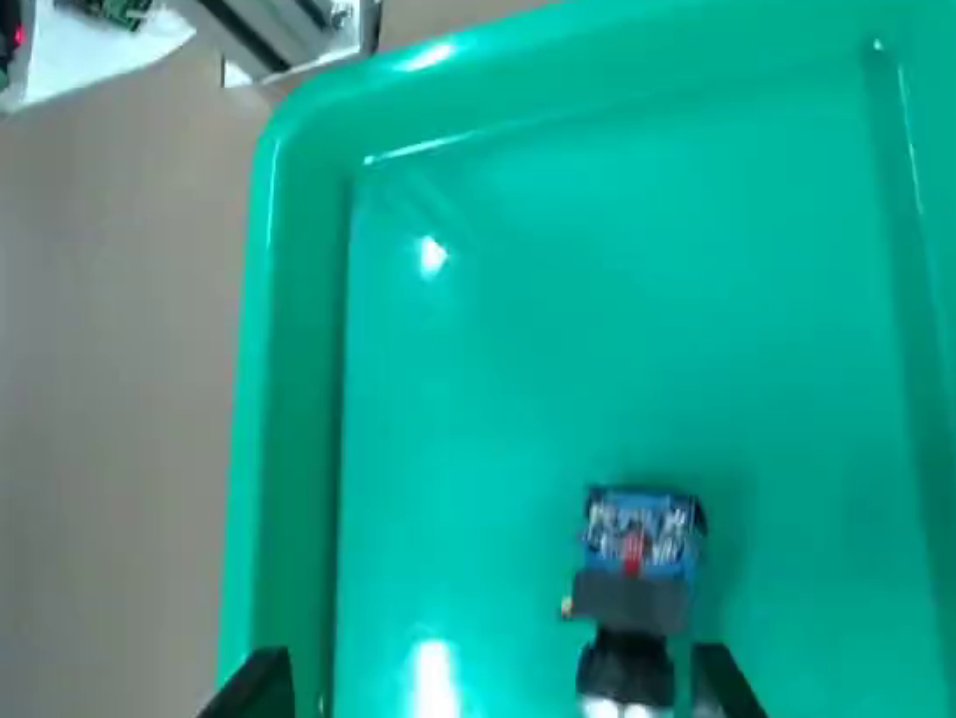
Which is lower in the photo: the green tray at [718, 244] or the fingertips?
the fingertips
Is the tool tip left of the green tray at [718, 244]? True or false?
true
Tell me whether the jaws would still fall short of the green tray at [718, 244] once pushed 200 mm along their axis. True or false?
false
